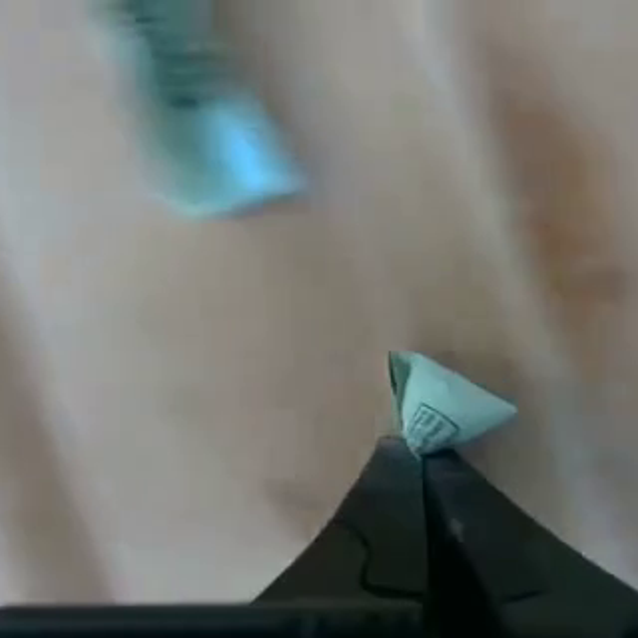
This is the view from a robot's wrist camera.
Estimate depth: the pale green packet seen at x=449, y=409. (in centimeters) Don't use digits.
Answer:
Ten centimetres.
